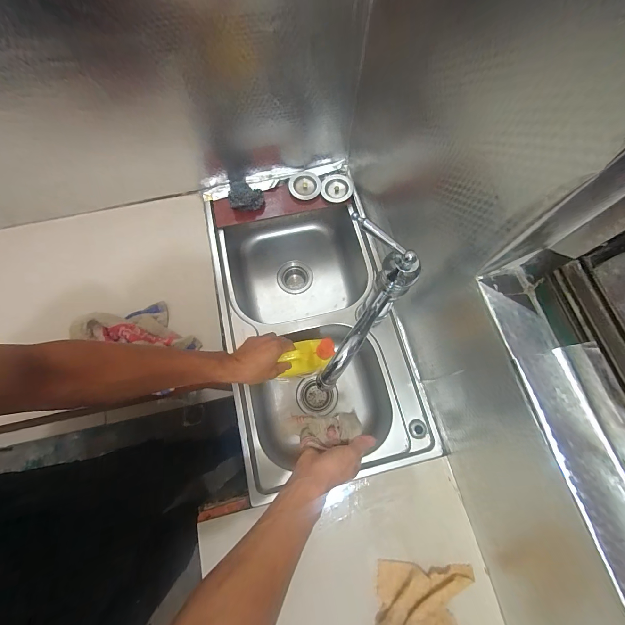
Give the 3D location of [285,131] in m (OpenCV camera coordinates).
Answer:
(-0.066, -0.439, 0.712)

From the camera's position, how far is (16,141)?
58.7 centimetres

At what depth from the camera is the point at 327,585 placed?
53.1 cm

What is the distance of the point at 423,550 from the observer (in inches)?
21.89

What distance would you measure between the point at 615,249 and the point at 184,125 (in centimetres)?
78.2

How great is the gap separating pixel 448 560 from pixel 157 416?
1.27m

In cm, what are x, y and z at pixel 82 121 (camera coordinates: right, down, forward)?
(-45.8, -38.0, 58.5)

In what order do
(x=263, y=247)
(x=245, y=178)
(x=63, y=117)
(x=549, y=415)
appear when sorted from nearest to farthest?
1. (x=549, y=415)
2. (x=63, y=117)
3. (x=245, y=178)
4. (x=263, y=247)

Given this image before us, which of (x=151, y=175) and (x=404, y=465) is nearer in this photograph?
(x=404, y=465)

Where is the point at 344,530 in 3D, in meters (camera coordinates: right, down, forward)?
(0.063, 0.423, 0.569)

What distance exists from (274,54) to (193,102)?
185mm

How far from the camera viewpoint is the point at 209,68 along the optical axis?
54.4cm

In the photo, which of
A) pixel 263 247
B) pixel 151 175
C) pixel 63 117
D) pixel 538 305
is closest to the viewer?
pixel 538 305

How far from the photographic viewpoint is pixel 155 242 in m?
0.80

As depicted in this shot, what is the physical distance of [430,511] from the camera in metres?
0.58

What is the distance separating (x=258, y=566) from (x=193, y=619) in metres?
0.07

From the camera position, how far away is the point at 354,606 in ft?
1.70

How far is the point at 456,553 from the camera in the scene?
55.5cm

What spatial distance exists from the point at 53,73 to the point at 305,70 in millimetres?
449

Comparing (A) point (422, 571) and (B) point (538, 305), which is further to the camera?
(A) point (422, 571)

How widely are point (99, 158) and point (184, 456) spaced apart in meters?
1.12

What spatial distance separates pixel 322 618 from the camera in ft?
1.66

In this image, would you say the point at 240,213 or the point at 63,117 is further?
the point at 240,213
